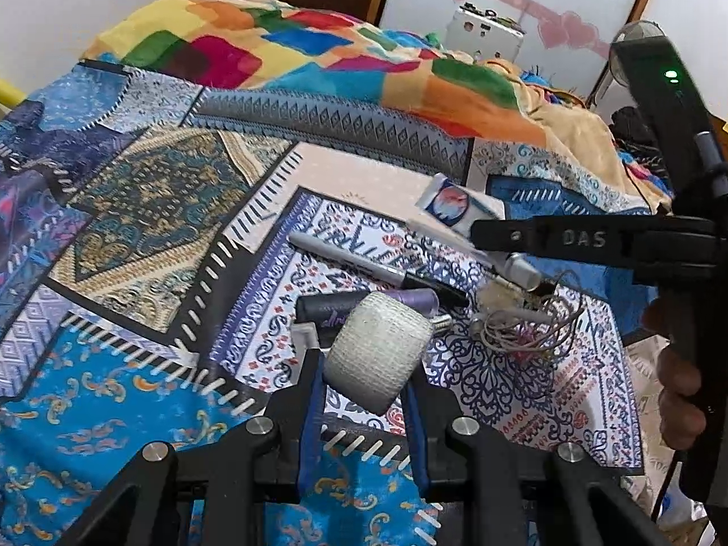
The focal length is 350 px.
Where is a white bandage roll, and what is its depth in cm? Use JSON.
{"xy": [378, 352], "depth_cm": 9.9}
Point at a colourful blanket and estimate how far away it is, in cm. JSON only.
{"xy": [307, 48], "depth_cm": 52.3}
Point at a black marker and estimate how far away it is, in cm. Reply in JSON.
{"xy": [381, 270], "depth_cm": 23.6}
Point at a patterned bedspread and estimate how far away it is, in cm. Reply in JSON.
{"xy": [148, 202], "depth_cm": 24.4}
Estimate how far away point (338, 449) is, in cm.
16.3
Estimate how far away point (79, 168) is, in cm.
24.7
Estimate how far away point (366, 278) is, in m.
0.240
